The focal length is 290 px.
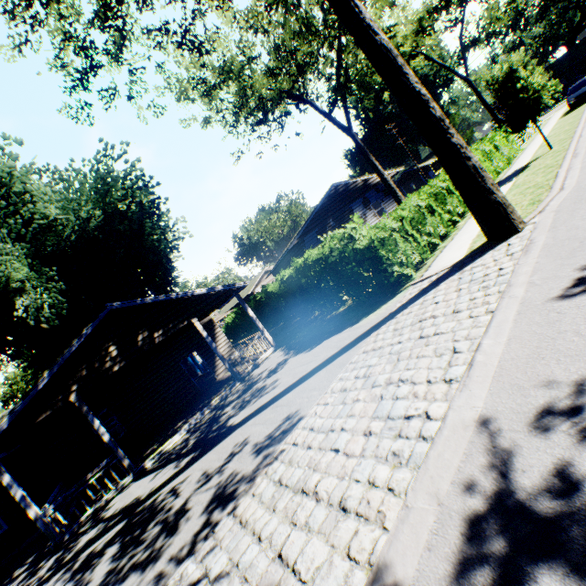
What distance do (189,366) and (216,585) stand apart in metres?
24.8

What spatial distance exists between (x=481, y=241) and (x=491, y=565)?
8516mm

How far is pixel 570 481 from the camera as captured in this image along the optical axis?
2279 millimetres

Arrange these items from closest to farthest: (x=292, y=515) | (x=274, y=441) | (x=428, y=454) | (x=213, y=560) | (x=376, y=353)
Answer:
(x=428, y=454) → (x=292, y=515) → (x=213, y=560) → (x=274, y=441) → (x=376, y=353)

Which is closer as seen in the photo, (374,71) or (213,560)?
(213,560)

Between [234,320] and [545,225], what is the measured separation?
31.4 meters

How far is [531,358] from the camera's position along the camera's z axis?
11.9 ft

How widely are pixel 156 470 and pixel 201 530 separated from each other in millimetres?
6012

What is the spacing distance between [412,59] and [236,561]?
46602 millimetres

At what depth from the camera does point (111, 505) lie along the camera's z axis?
31.1 feet

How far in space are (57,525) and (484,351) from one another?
13058 mm

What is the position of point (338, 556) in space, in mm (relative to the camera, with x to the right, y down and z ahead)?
(455, 2643, 2941)

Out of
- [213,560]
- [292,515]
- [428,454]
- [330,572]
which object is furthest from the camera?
[213,560]

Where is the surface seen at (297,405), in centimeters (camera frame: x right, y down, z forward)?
(10, 269, 704)

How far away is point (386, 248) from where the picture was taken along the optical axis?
9.66 m

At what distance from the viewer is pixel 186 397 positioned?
16.6 m

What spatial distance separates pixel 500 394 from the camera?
11.3 feet

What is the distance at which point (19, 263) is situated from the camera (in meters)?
17.3

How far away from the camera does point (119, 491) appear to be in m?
10.2

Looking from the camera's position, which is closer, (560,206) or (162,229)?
(560,206)

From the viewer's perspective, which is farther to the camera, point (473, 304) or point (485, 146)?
point (485, 146)

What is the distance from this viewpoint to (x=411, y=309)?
759 centimetres

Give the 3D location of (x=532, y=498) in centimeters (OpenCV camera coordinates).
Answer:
(191, 164, 234)
